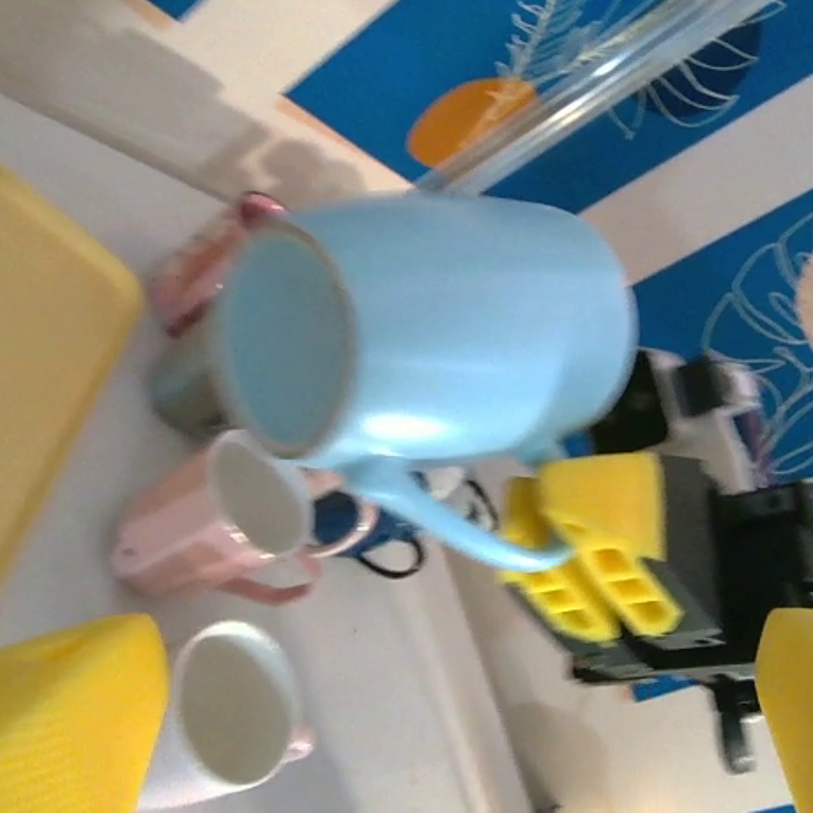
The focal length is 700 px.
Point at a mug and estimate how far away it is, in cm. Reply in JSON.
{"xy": [449, 329], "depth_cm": 16.5}
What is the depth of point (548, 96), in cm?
83.6
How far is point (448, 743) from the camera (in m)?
0.645
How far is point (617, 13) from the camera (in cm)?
75.2
